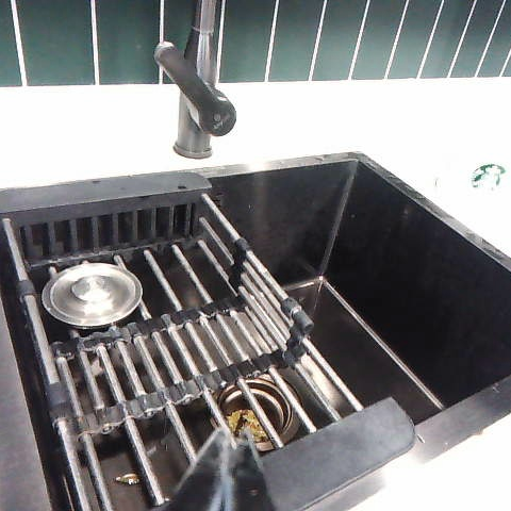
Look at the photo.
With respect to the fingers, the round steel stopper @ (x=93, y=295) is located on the left.
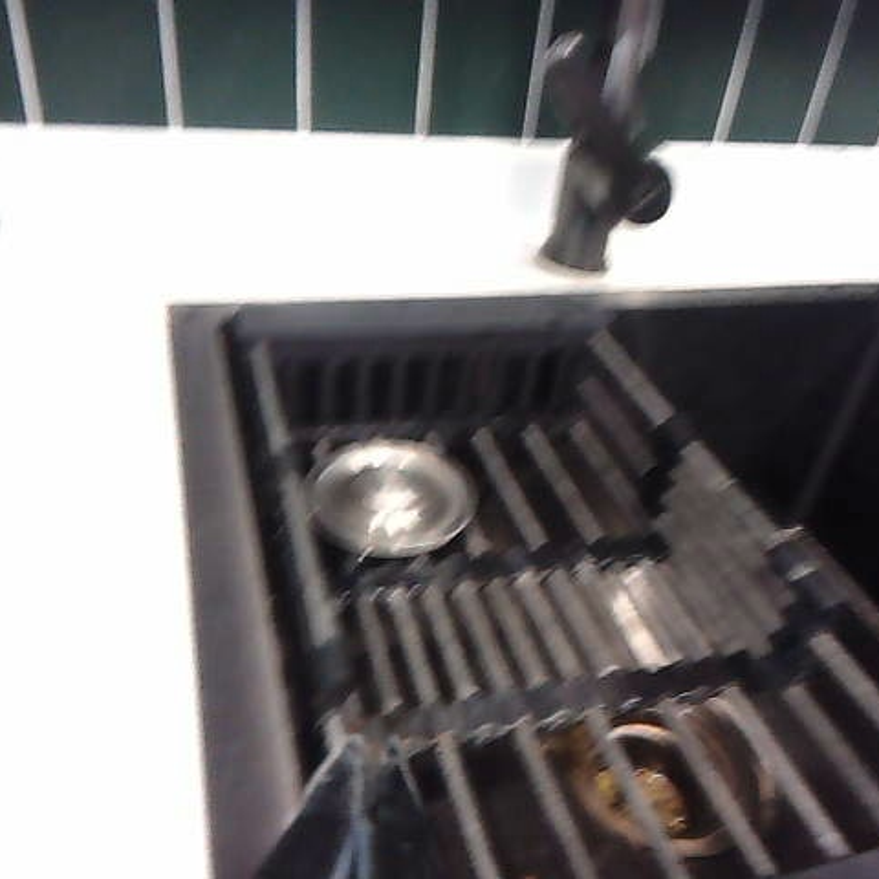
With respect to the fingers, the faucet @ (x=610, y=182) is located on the right.
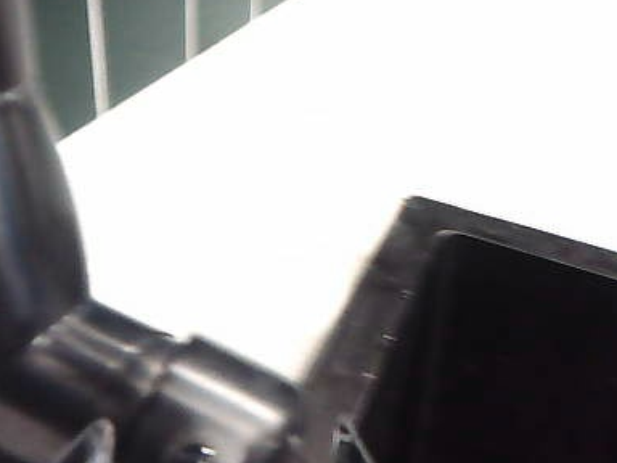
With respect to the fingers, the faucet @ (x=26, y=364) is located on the left.
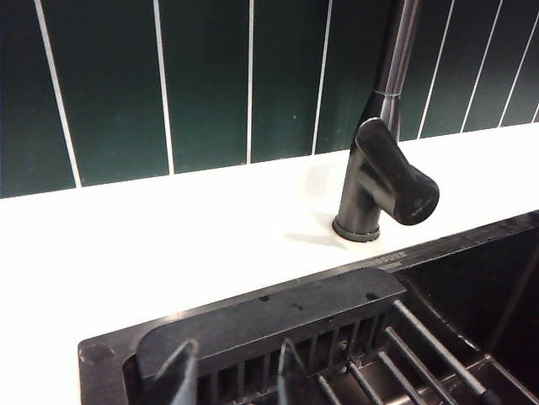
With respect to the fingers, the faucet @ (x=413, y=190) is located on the right.
